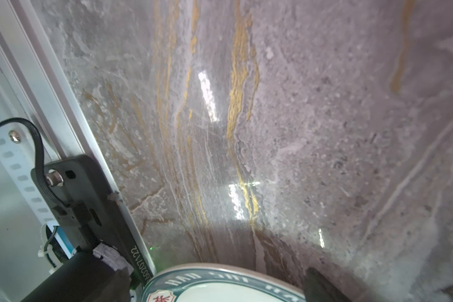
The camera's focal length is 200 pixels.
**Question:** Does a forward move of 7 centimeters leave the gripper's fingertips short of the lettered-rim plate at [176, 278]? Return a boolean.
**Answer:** false

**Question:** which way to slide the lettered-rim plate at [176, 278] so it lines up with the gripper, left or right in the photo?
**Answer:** right

